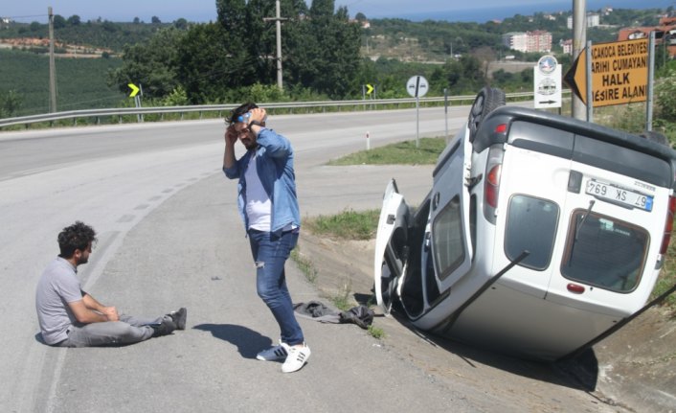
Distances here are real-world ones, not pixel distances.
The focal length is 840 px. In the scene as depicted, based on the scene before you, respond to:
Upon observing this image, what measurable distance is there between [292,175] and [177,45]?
62208mm

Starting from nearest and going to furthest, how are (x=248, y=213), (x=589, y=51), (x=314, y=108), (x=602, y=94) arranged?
(x=248, y=213) < (x=589, y=51) < (x=602, y=94) < (x=314, y=108)

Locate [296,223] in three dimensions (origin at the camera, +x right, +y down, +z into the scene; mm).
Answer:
(-300, 124, 6086)

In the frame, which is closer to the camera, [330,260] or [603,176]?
[603,176]

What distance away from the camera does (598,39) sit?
45.2m

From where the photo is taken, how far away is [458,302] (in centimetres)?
729

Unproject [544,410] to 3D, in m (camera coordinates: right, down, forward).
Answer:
(1.62, 1.60, 6.64)

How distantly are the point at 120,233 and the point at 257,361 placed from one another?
19.5ft

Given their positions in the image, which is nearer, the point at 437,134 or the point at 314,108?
the point at 437,134

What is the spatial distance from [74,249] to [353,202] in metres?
9.97

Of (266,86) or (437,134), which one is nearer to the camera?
(437,134)

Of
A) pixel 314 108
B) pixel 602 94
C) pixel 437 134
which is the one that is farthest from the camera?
pixel 314 108

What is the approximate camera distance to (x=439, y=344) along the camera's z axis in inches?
323

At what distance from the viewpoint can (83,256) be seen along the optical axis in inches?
262

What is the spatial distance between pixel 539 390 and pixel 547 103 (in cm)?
1067

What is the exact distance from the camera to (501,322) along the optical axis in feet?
24.0

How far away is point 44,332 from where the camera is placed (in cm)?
656

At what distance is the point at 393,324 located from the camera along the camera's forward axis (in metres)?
8.34

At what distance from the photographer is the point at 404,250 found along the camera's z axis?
9250 millimetres

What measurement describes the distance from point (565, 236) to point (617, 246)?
47 centimetres

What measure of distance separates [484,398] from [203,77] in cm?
5716

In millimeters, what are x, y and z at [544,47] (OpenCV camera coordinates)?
(19286, -14856, 78875)

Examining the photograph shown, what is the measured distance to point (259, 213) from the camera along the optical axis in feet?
19.7
